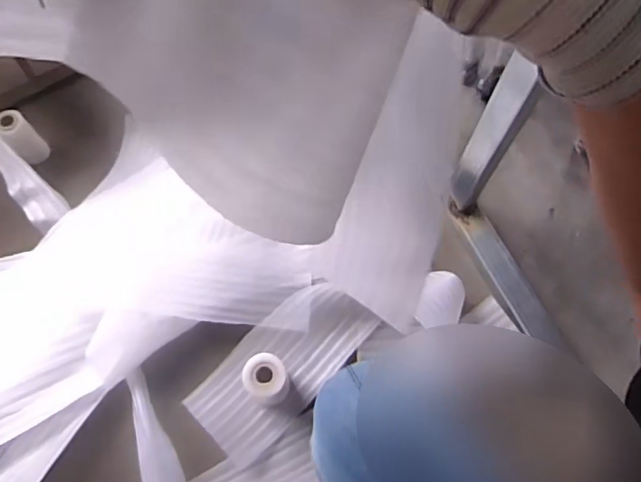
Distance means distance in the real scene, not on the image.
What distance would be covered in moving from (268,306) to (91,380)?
280mm

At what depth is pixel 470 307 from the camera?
0.878 metres

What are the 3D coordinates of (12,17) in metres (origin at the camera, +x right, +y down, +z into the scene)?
(-0.142, -0.103, 0.246)

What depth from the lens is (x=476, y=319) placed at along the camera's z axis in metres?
0.867

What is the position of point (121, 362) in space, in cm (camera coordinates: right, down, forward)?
(-29.1, 17.9, 78.0)

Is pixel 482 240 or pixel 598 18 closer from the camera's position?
pixel 598 18

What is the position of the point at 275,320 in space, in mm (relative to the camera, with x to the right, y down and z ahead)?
(-71, 126, 846)

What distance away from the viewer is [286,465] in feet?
2.542

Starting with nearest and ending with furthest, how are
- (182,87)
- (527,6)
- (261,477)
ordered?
(527,6)
(182,87)
(261,477)

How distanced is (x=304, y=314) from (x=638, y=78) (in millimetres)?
724

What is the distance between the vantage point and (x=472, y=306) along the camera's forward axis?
87.6 cm

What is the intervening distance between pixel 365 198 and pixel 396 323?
12.8 cm

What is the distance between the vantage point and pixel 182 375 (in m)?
0.825

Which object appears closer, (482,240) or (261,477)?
(261,477)

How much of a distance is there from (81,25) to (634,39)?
9.17 inches

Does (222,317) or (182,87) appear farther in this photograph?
(222,317)

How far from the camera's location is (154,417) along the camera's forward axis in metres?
0.787

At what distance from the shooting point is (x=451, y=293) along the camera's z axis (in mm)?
818

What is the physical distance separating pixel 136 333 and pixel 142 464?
0.185m

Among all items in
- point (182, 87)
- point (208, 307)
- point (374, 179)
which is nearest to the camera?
point (182, 87)

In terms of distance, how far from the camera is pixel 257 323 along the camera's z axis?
0.852 metres

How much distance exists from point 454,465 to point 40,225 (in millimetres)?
777

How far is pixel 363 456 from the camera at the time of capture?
1.581 feet
